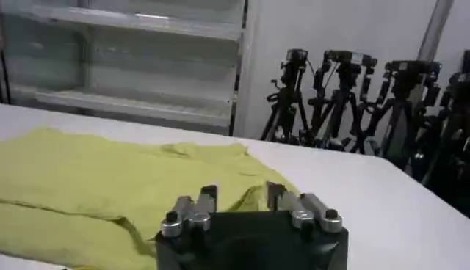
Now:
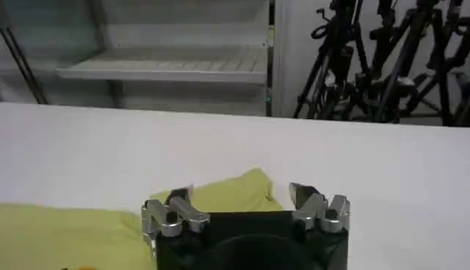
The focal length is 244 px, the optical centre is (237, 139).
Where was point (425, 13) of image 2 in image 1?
[345, 94]
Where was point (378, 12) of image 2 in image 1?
[314, 87]
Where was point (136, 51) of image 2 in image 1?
[114, 91]
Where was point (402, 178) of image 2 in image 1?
[316, 170]
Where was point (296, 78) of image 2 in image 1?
[252, 133]
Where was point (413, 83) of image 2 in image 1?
[341, 143]
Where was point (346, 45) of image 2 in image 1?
[291, 105]
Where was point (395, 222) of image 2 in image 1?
[309, 186]
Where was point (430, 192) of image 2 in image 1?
[332, 177]
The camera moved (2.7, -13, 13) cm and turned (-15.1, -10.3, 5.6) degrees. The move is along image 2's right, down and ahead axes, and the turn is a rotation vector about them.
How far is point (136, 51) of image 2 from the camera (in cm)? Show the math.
Match in image 1: (114, 91)
Lens distortion: small
With the camera's turn undone = (114, 91) rotated by (15.1, 10.3, -5.6) degrees = (150, 36)
Parallax in y = 36 - 51 = -15 px
Pixels from centre = 36 - 139 = -103 px
Depth = (focal length × move down - pixels from centre × move ahead) / parallax = (244 × (-13) - (-103) × 13) / (-15) = (-3172 - (-1339)) / (-15) = -1833 / (-15) = 122.2 cm
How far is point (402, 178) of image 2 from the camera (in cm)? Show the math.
Match in image 1: (316, 170)
Lens distortion: small
With the camera's turn undone = (316, 170) rotated by (15.1, 10.3, -5.6) degrees = (369, 94)
Parallax in y = 94 - 178 = -84 px
Pixels from centre = 94 - 139 = -45 px
Depth = (focal length × move down - pixels from centre × move ahead) / parallax = (244 × (-13) - (-45) × 13) / (-84) = (-3172 - (-585)) / (-84) = -2587 / (-84) = 30.8 cm
